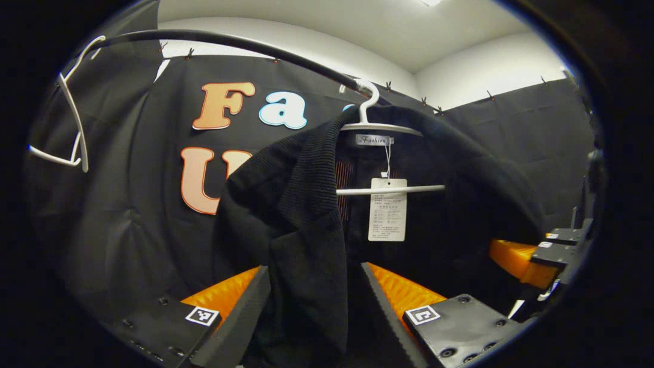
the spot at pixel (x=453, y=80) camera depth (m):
1.42
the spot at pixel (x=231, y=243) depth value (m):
0.21
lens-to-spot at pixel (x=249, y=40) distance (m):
0.15
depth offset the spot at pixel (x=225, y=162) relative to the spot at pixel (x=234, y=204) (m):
0.49
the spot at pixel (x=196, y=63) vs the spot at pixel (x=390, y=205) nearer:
spot at pixel (x=390, y=205)
